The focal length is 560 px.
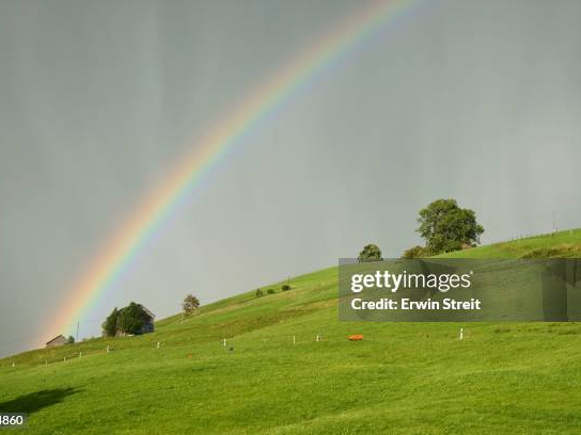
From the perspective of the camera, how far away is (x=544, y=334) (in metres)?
52.9

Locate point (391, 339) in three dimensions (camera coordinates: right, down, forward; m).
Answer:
(11.08, 13.44, 61.29)

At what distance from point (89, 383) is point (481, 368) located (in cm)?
3300

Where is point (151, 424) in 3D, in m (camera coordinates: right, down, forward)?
(-8.45, 12.59, 33.53)

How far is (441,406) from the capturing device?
97.0ft

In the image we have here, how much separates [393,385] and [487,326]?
28277mm

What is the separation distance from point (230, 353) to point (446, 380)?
3193cm

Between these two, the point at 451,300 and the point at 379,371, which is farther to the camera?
the point at 451,300

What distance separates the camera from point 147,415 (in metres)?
35.8

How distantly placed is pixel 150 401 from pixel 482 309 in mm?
46545

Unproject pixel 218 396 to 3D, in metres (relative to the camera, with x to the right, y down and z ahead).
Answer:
(-5.11, 12.67, 39.25)

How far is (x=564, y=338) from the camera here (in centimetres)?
4916

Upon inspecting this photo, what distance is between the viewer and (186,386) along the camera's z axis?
141ft

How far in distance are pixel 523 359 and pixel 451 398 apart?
562 inches

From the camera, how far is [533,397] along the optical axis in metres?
30.3

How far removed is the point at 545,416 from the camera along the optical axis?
86.8 ft

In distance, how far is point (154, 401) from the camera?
39162mm

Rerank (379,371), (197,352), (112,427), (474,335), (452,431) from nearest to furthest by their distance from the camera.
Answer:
(452,431), (112,427), (379,371), (474,335), (197,352)

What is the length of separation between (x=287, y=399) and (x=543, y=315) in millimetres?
42191

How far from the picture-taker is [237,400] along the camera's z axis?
37186mm

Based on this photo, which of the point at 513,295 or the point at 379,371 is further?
the point at 513,295

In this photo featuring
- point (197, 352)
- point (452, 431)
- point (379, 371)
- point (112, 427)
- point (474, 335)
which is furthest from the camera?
point (197, 352)

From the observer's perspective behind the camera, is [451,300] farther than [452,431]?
Yes
